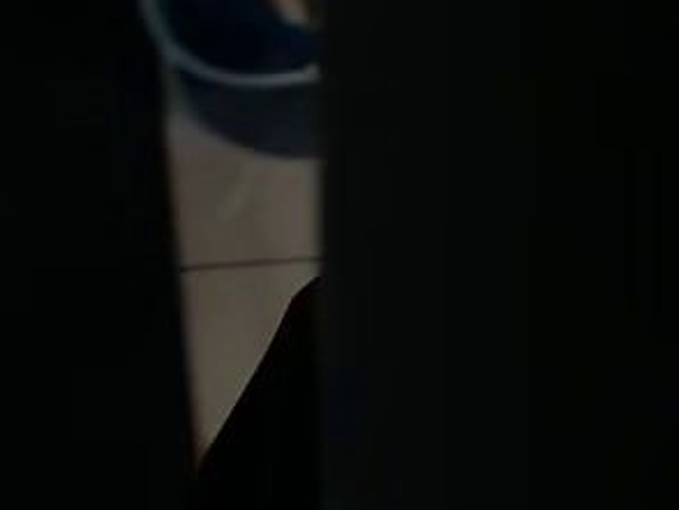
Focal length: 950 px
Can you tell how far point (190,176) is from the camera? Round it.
Its depth is about 0.87 meters.
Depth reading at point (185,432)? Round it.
About 0.82 meters.
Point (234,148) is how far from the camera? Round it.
Approximately 0.89 meters.
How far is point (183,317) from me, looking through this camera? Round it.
Somewhere near 0.84 meters.
